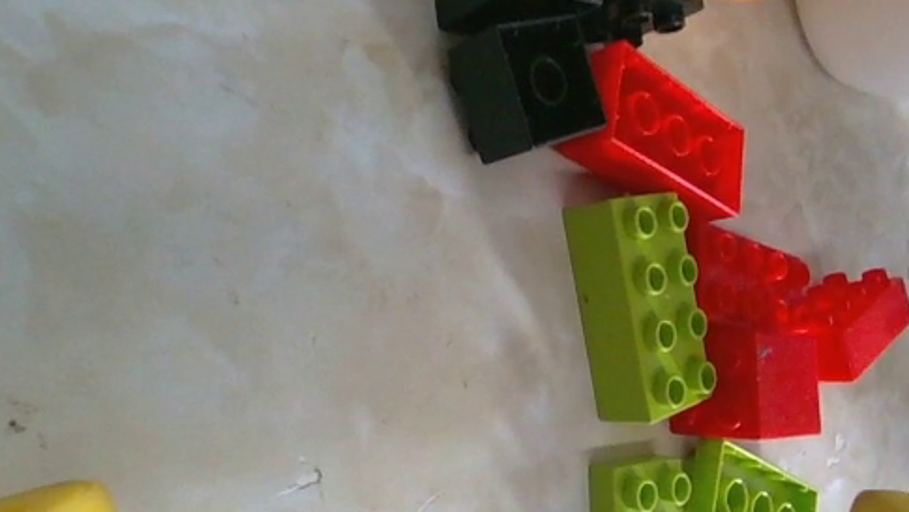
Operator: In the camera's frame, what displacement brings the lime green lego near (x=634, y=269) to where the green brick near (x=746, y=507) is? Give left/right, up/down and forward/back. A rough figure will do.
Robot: 44 millimeters right / 78 millimeters down / 32 millimeters forward
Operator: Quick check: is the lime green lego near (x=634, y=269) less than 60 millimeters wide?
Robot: yes
